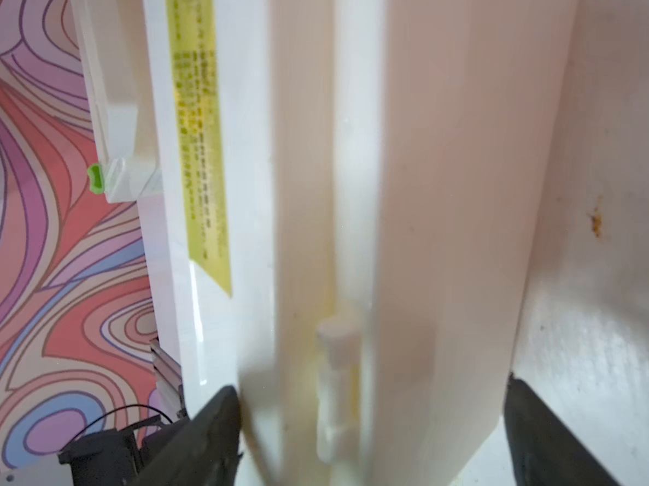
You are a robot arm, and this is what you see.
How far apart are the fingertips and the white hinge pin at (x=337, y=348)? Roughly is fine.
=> 3 centimetres from the fingertips.
